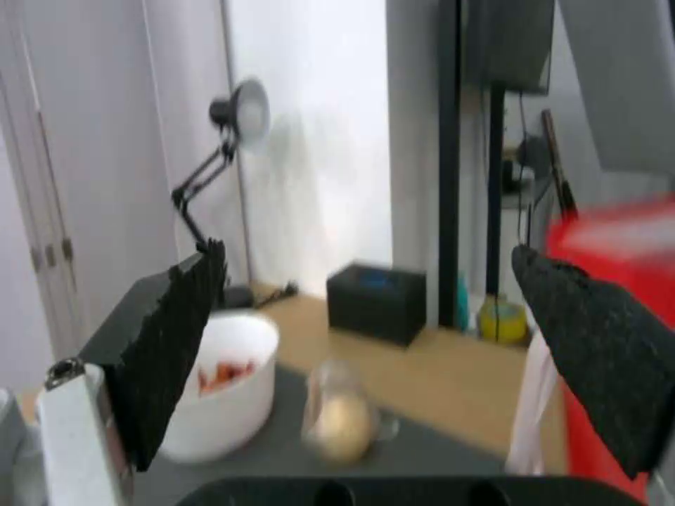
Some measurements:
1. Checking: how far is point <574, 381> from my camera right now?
From where the picture was taken, point <574, 381> is about 0.095 m away.
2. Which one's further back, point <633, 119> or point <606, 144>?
Measured from the camera, the farther of point <633, 119> and point <606, 144> is point <606, 144>.
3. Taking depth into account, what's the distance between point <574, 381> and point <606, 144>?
distance from point <574, 381> to point <606, 144> is roughly 1.934 m
